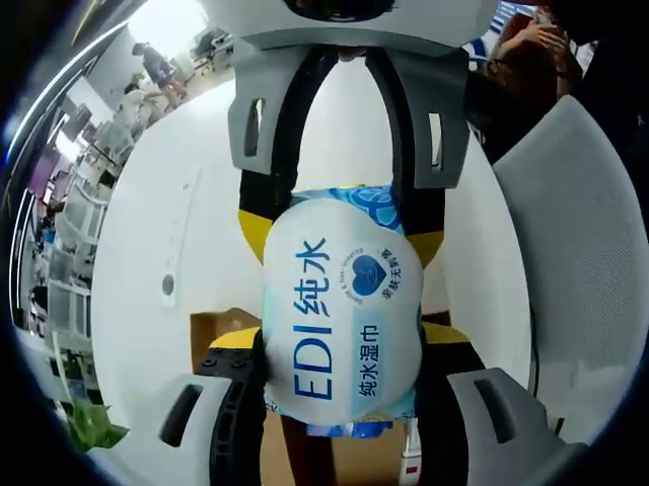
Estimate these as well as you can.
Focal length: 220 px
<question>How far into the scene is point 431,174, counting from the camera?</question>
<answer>8.1 cm</answer>
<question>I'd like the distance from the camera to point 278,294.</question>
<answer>9.5 cm</answer>
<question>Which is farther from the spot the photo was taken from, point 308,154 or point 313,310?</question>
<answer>point 308,154</answer>
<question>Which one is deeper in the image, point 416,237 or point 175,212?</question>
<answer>point 175,212</answer>
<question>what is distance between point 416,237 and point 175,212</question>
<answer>46.0 cm</answer>
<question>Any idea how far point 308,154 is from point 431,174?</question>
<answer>30.0 cm</answer>
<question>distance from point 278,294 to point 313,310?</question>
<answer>1.9 cm</answer>
